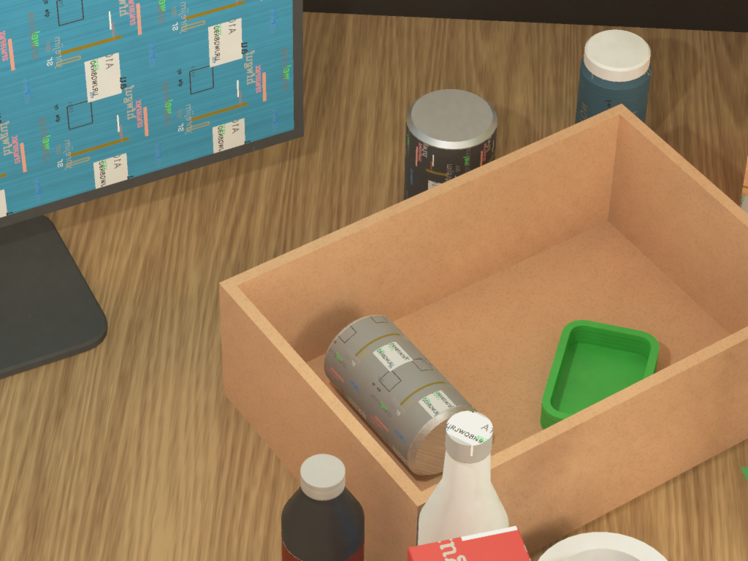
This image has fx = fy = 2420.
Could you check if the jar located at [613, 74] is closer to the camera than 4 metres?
Yes
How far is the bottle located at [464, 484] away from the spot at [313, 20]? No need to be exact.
0.8 metres
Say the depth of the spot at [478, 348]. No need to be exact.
1.9 metres
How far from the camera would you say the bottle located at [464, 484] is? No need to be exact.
1.6 metres
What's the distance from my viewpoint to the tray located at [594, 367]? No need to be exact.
1.9 metres
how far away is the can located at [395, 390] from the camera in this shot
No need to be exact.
1.8 metres
